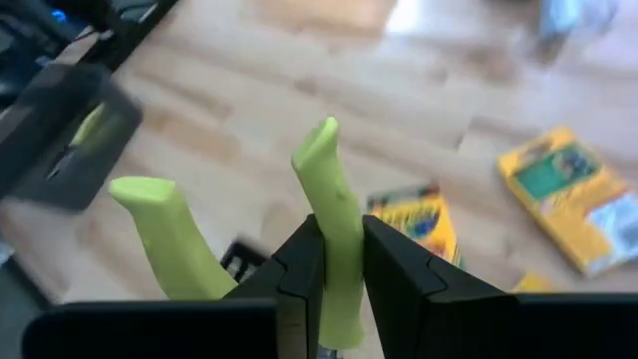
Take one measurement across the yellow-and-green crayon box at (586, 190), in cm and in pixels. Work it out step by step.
Real size ≈ 7.7 cm
Endpoints: (544, 228), (611, 170)
Size in the image = √((611 - 544)² + (228 - 170)²) = 89 px
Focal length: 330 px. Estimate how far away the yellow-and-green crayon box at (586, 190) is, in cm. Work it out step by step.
Distance from the camera = focal length × real size / size in the image = 330 × 7.7 / 89 = 28.6 cm
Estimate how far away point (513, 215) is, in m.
0.288
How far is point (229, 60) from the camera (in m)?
0.490
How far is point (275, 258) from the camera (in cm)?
7.6
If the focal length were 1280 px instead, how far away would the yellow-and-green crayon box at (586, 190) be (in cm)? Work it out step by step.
Distance from the camera = focal length × real size / size in the image = 1280 × 7.7 / 89 = 110.7 cm
